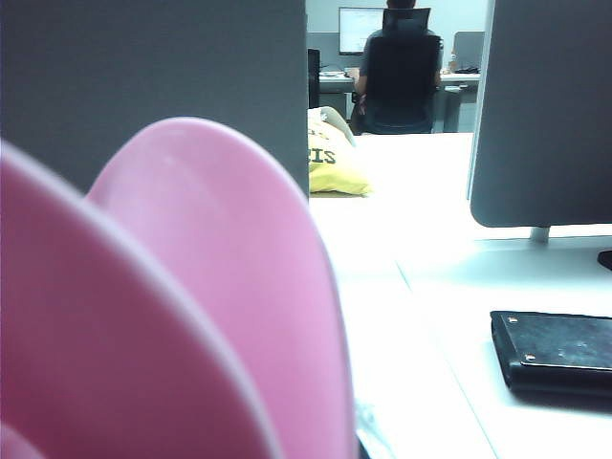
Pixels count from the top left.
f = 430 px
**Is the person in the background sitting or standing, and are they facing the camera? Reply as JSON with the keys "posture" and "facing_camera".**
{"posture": "sitting", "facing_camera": false}

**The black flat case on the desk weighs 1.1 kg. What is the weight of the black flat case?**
1.1 kg

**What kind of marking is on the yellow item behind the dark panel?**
Dark printed lettering

**Roughly how far is the yellow bag at (x=335, y=165) from the seated person at (x=376, y=47) in the actual scene? Reply in plain English.**
The yellow bag at (x=335, y=165) and the seated person at (x=376, y=47) sit about 96.3 inches from each other.

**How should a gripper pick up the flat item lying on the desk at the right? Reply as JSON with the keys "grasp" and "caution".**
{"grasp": "close the fingers on two opposite side edges and lift straight up", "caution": "keep it level and avoid scraping its top face or bumping the monitor behind it"}

**What depth does the camera see the yellow bag at (x=335, y=165) at? Reply in plain English.**
The yellow bag at (x=335, y=165) has a depth from the camera of 28.8 inches.

